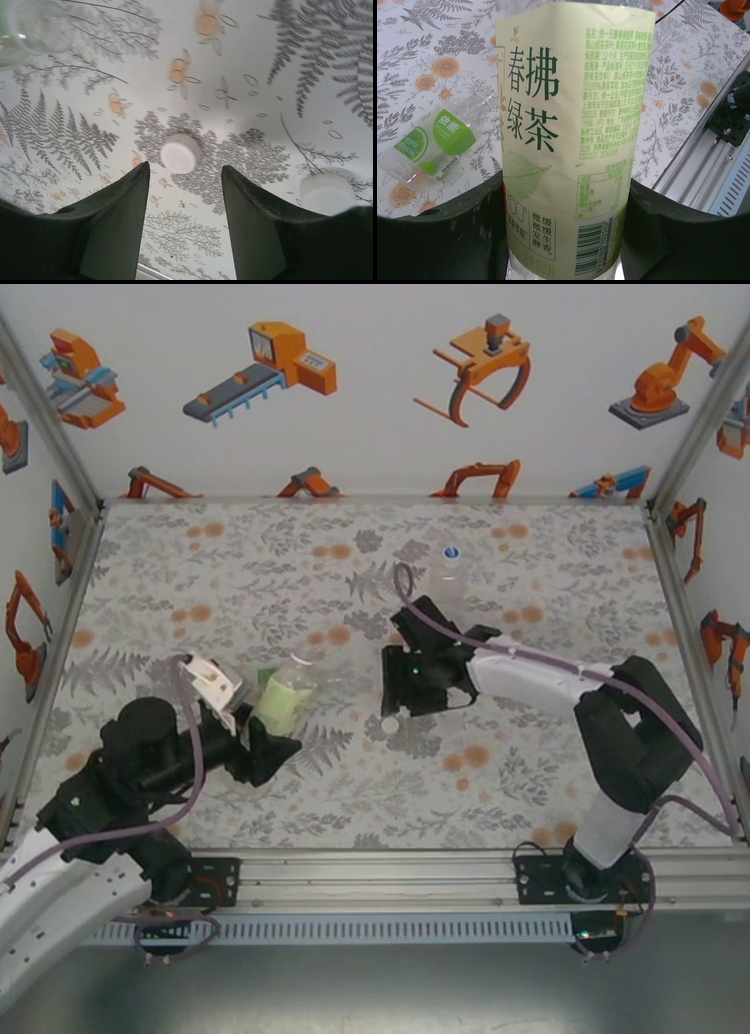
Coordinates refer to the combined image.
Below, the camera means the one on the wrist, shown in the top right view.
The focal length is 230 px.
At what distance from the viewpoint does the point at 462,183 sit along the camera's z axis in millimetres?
312

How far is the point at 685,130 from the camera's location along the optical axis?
41.8 cm

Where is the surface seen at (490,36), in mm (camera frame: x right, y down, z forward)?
(-130, -190, 417)

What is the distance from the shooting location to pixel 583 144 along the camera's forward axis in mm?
69

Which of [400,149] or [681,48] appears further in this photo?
[681,48]

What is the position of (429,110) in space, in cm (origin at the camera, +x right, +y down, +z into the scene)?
(-19.9, -4.5, 34.3)

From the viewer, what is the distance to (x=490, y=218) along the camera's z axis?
0.092 m

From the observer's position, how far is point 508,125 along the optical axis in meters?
0.080

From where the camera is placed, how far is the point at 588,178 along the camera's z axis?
0.242 feet

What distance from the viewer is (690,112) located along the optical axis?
0.437 meters

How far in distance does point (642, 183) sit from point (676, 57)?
0.994 ft

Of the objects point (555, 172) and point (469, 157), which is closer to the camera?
point (555, 172)

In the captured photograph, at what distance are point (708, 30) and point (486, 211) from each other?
67.1 centimetres

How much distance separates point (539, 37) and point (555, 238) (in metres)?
0.066

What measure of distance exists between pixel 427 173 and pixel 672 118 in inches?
15.91

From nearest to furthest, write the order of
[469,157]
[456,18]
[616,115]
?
[616,115], [469,157], [456,18]

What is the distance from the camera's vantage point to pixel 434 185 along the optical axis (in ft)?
1.000
